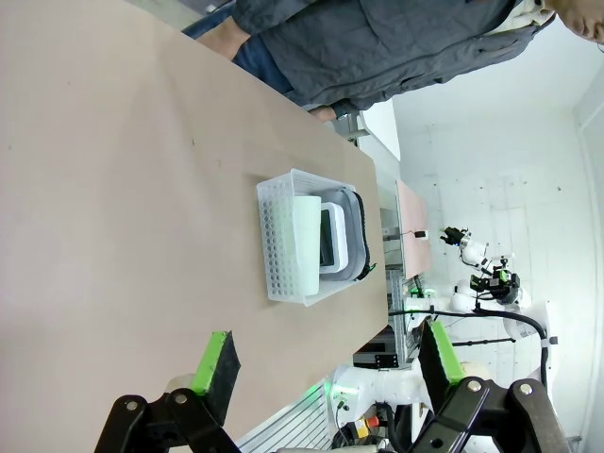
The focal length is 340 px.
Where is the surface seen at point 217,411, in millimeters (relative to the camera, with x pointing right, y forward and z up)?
(-32, 117, -69)

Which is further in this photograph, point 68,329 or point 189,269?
point 189,269

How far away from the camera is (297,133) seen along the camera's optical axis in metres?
0.709

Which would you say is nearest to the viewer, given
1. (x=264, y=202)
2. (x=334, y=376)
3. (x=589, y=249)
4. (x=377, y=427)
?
(x=264, y=202)

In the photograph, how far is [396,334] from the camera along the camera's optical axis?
1950 millimetres

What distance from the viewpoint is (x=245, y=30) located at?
58.0cm

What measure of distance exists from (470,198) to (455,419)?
11.257 ft

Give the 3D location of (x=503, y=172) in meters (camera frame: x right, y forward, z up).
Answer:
(1.967, 2.908, 0.579)

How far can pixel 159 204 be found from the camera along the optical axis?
1.249ft

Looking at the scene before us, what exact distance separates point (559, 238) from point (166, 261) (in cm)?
340.6

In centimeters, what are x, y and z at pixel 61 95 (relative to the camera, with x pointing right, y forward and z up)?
(-24.3, 26.6, 13.7)

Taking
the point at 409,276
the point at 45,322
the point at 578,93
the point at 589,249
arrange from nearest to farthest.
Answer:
the point at 45,322, the point at 409,276, the point at 578,93, the point at 589,249

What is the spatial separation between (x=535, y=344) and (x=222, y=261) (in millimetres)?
3308

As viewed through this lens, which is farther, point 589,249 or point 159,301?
point 589,249

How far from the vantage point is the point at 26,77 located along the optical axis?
228 mm

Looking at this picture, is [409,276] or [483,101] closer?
[409,276]

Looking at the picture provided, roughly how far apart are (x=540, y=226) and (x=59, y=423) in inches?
138.59

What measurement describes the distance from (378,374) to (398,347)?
3.435 feet

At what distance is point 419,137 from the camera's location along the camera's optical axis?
3.358 metres

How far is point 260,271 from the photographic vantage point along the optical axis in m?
0.544

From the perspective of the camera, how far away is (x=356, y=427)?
3.379 ft

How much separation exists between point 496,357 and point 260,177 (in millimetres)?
3201

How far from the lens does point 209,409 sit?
111mm
